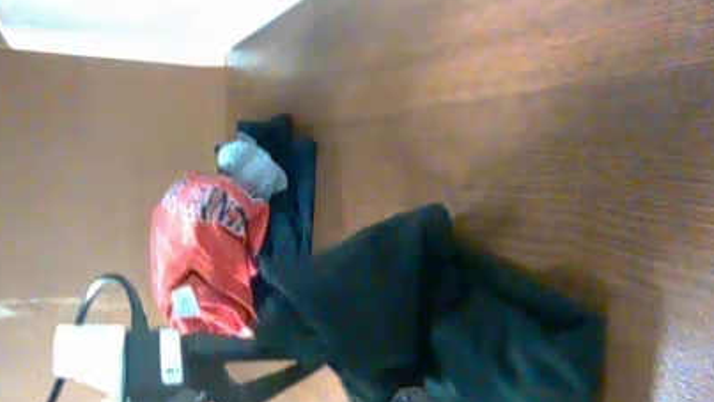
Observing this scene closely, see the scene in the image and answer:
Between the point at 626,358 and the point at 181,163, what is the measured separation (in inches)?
31.73

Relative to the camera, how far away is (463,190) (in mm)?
420

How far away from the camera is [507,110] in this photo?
38.0 centimetres

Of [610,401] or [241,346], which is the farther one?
[241,346]

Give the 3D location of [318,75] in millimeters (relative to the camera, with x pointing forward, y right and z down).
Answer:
(659, -46, -142)

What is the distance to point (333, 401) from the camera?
632 millimetres

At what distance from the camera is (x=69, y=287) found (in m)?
0.883

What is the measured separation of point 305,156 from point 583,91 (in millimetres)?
377

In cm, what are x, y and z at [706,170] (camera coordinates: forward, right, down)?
(26.6, 15.2, -1.3)

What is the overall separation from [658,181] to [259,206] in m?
0.449

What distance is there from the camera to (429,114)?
0.459 meters

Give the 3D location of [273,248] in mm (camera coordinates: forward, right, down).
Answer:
(675, -100, 57)

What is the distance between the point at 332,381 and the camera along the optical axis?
634mm

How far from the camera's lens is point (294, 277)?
34.4 cm

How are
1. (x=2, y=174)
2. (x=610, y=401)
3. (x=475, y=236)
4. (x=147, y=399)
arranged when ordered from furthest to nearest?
(x=2, y=174) > (x=475, y=236) > (x=610, y=401) > (x=147, y=399)

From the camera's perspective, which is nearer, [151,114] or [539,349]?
[539,349]

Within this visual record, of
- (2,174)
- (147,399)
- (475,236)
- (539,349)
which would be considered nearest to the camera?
(147,399)

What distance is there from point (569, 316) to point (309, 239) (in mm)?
387

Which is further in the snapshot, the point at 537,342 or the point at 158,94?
the point at 158,94

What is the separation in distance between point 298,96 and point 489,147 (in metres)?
0.368

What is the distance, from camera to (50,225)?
0.870 metres

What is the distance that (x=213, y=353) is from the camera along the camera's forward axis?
31.6cm

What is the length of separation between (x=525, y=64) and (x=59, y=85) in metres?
0.771
